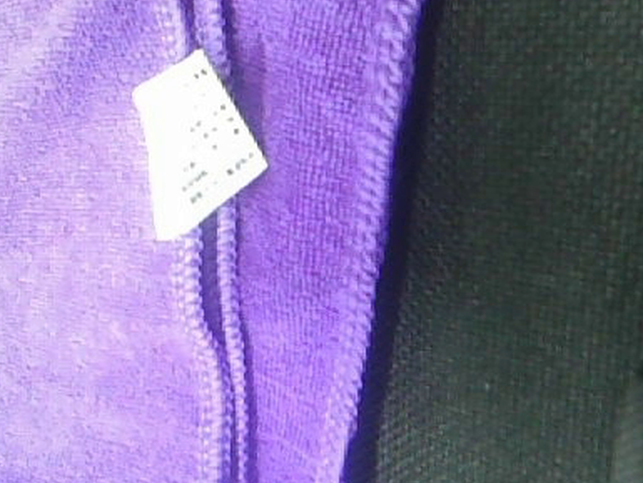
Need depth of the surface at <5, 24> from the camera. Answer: Approximately 15.8 cm
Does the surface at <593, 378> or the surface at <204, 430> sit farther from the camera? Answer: The surface at <204, 430>
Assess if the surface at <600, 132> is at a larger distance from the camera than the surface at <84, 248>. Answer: No
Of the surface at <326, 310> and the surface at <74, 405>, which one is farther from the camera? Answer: The surface at <74, 405>
